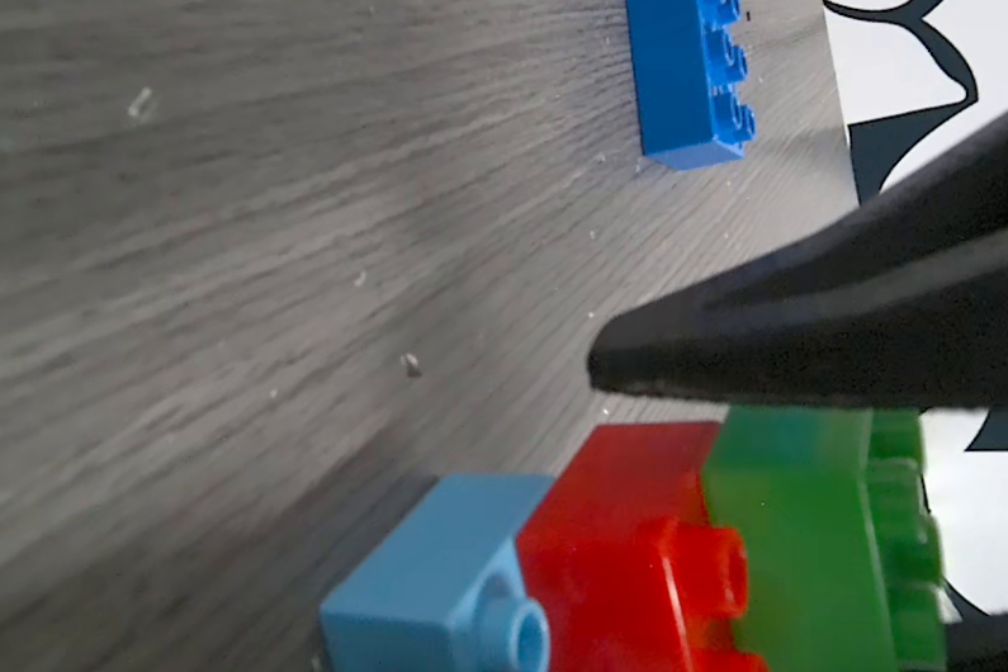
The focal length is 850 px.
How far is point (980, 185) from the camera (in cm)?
10.4
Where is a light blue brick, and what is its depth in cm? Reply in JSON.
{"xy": [435, 621], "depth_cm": 8.8}
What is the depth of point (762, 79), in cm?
36.7
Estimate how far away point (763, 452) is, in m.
0.10
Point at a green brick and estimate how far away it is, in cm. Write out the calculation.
Position in the image: (815, 474)
Edges: (751, 575), (937, 543)
Apparent span = √((937 - 751)² + (575 - 543)²) = 189 px
Real span ≈ 2.0 cm
Distance = focal length × real span / apparent span = 850 × 2.0 / 189 = 9.0 cm
